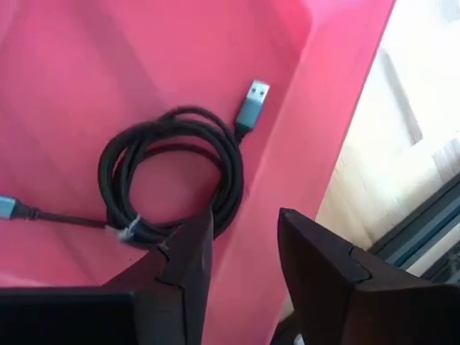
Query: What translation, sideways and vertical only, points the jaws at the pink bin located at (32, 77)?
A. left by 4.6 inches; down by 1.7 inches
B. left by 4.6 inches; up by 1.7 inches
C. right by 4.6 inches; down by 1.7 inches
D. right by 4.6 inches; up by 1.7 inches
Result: B
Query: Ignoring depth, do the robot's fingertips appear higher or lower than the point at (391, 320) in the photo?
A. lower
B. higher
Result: B
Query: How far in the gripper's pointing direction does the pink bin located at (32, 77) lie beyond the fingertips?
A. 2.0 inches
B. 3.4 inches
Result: B
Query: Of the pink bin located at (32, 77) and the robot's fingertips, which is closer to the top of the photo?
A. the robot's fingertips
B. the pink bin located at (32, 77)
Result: B
